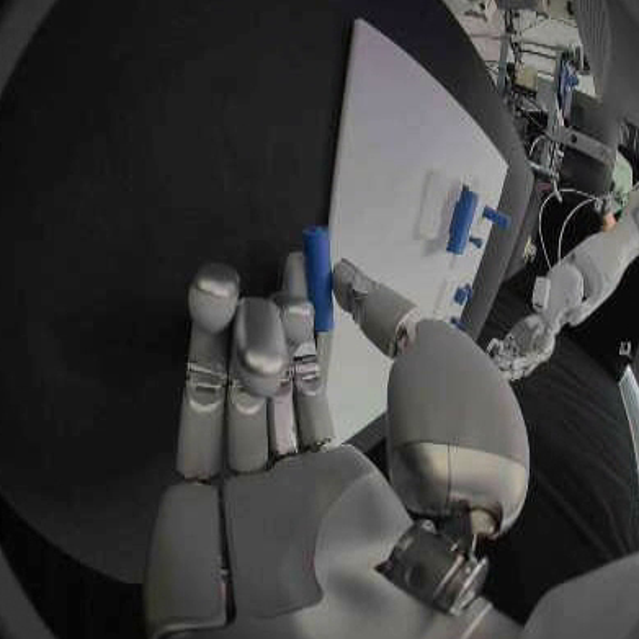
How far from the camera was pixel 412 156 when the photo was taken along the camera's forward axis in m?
0.155

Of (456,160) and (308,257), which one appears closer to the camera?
(308,257)

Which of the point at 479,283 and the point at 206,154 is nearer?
the point at 206,154

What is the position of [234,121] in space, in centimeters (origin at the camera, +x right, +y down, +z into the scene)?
(-4.5, -8.1, 9.0)

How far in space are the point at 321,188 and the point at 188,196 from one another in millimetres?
81

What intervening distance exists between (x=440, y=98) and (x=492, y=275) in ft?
1.610

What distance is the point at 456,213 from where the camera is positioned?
0.194 m

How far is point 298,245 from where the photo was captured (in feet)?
0.473

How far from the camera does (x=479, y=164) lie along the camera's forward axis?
0.214m

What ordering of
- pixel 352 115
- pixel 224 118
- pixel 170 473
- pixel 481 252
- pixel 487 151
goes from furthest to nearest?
pixel 481 252 → pixel 487 151 → pixel 170 473 → pixel 352 115 → pixel 224 118

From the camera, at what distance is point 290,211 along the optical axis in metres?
0.130

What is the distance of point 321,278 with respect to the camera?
128 millimetres

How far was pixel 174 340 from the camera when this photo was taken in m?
0.123

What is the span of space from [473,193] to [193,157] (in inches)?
9.67

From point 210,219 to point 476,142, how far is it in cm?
29.7

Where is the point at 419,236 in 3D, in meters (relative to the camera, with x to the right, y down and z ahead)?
(0.102, -0.069, 0.204)

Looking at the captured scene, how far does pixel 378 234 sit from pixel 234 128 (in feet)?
0.412

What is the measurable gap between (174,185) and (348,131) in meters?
0.106

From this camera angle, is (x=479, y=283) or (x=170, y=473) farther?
(x=479, y=283)

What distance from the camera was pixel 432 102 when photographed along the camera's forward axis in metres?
0.139

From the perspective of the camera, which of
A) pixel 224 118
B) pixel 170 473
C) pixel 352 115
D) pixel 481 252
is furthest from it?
pixel 481 252

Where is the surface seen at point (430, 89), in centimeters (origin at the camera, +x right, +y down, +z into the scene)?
(9.2, -16.0, 13.2)

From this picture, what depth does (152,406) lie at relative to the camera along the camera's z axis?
12.9cm
